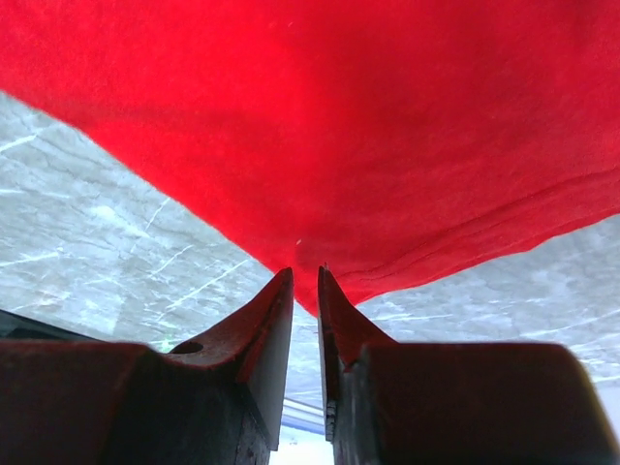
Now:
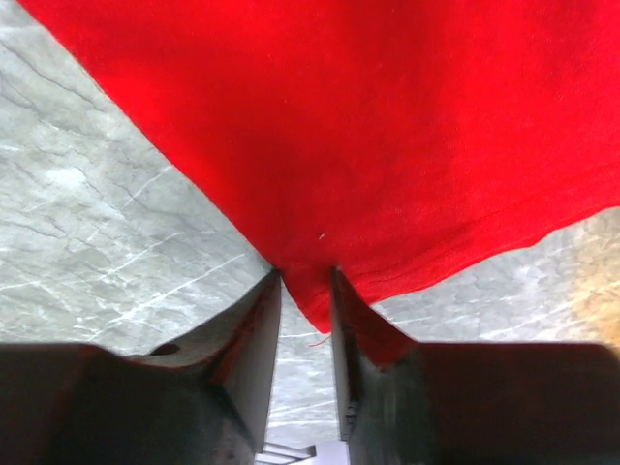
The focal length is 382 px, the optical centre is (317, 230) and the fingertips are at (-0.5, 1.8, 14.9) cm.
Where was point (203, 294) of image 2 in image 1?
[228, 289]
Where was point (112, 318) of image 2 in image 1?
[168, 304]
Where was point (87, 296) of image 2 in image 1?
[145, 289]
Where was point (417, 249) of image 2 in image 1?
[396, 253]
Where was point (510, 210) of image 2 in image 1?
[486, 218]
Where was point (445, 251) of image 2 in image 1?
[426, 255]
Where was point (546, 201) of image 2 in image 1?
[526, 210]
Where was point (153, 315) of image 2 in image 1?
[196, 304]
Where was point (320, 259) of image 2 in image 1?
[310, 261]
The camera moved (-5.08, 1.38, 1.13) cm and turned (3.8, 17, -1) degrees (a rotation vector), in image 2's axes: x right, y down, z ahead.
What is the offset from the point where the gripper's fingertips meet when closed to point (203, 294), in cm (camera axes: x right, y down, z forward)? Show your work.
Match in image 1: (228, 289)
Lens distortion: small
Corrected for the turn = (228, 289) rotated by (-3.8, -17, 1) degrees = (92, 322)
Parallax in x = 92 - 203 = -111 px
Pixels from centre = 92 - 317 = -225 px
Depth = (focal length * move right - pixels from centre * move ahead) / parallax = (382 * (-5.08) - (-225) * 1.13) / (-111) = (-1940.56 - (-254.25)) / (-111) = -1686.31 / (-111) = 15.2 cm
Right of the camera = (x - centre x) * depth / focal length = (203 - 317) * 15.2 / 382 = -4.5 cm
Down from the camera = (y - centre y) * depth / focal length = (294 - 230) * 15.2 / 382 = 2.5 cm
From the fingertips = (right, down, depth) - fingertips = (-4.5, 2.5, 15.2) - (-0.5, 1.8, 14.9) = (-4.0, 0.7, 0.3) cm
Between the fingers? maybe
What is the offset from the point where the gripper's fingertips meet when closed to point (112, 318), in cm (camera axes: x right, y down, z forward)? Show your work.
Match in image 1: (168, 304)
Lens distortion: small
Corrected for the turn = (168, 304) rotated by (-3.8, -17, 1) degrees = (9, 343)
Parallax in x = 9 - 112 = -103 px
Pixels from centre = 9 - 317 = -308 px
Depth = (focal length * move right - pixels from centre * move ahead) / parallax = (382 * (-5.08) - (-308) * 1.13) / (-103) = (-1940.56 - (-348.04)) / (-103) = -1592.52 / (-103) = 15.5 cm
Right of the camera = (x - centre x) * depth / focal length = (112 - 317) * 15.5 / 382 = -8.3 cm
Down from the camera = (y - centre y) * depth / focal length = (318 - 230) * 15.5 / 382 = 3.6 cm
From the fingertips = (right, down, depth) - fingertips = (-8.3, 3.6, 15.5) - (-0.5, 1.8, 14.9) = (-7.8, 1.8, 0.6) cm
Between the fingers? no
